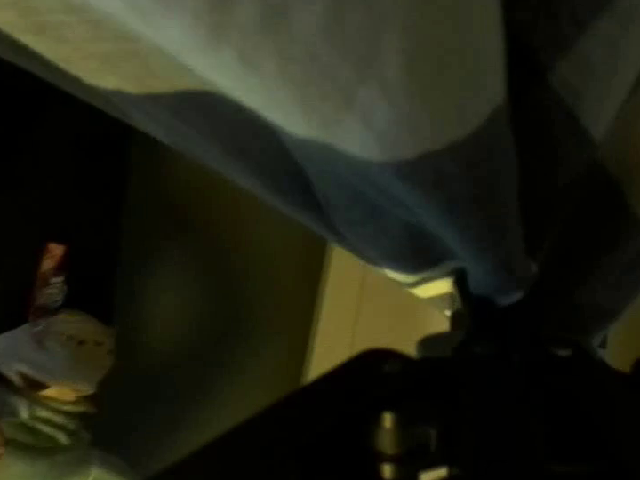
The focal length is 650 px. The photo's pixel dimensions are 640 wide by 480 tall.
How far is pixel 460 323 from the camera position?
0.483 ft

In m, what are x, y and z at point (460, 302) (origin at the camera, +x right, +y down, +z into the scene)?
(0.034, 0.015, 0.154)

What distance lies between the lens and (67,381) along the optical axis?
1169 millimetres

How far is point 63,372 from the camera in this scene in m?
1.173

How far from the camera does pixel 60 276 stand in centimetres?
122.5

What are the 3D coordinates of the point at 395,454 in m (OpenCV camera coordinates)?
(0.014, 0.041, 0.121)

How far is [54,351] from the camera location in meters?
1.176

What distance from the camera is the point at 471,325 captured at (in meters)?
0.141

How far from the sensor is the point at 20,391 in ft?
3.704

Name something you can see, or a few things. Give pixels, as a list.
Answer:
- yellow-and-navy plaid cloth sheet (368, 85)

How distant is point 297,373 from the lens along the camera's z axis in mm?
1724
